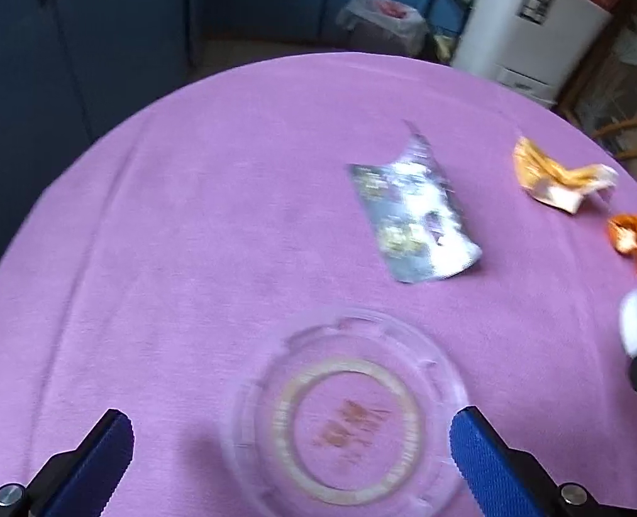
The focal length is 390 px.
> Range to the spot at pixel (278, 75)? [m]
0.256 m.
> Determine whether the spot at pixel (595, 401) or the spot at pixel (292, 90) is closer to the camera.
The spot at pixel (595, 401).
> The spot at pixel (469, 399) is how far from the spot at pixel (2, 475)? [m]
0.201 m.
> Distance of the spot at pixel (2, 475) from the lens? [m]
0.099 m.
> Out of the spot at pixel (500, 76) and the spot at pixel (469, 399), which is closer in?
The spot at pixel (469, 399).
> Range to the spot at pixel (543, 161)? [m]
0.233 m.
